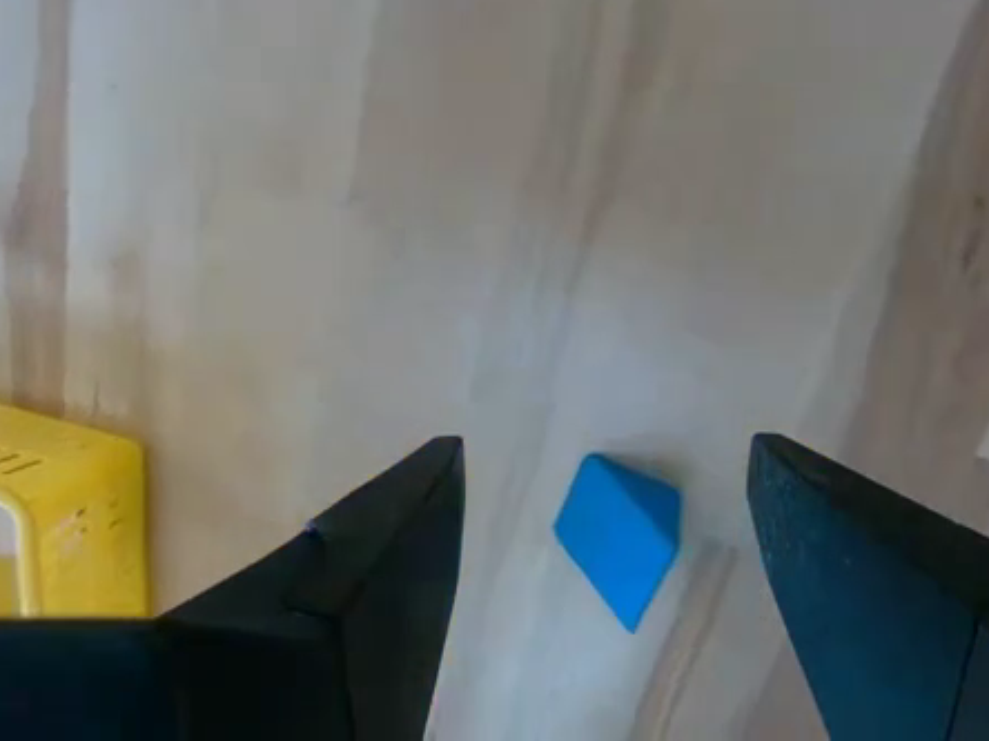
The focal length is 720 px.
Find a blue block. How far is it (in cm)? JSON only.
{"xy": [618, 539], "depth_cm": 19.3}
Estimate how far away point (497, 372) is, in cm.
20.4
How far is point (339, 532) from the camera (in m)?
0.074
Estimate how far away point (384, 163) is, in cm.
19.2
